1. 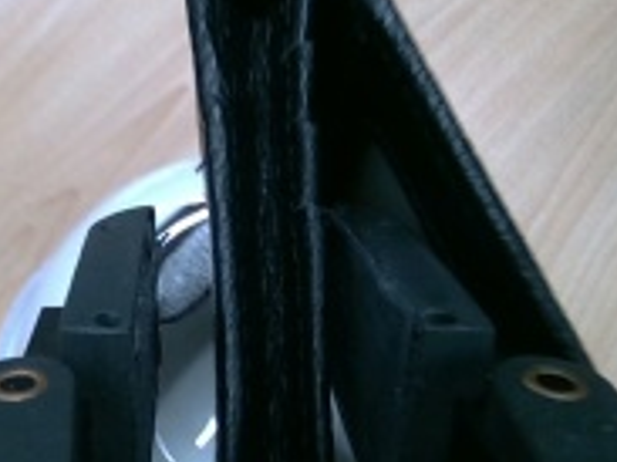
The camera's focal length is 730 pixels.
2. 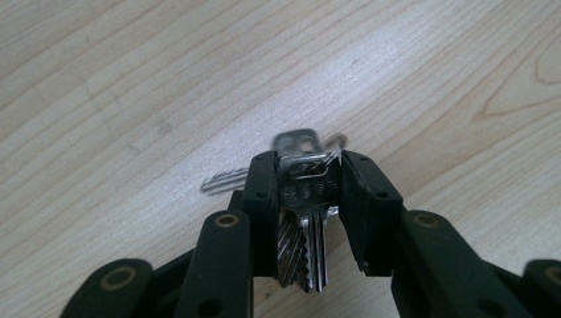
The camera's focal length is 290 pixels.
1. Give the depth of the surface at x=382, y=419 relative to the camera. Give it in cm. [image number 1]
8.4 centimeters
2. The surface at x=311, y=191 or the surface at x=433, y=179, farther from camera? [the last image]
the surface at x=433, y=179
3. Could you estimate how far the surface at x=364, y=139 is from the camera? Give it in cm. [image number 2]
12.1 centimeters
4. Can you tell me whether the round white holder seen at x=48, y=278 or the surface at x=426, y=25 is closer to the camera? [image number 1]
the round white holder seen at x=48, y=278
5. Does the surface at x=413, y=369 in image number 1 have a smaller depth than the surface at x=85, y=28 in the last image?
yes
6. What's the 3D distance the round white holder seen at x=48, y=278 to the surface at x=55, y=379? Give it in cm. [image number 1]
22.8 centimeters
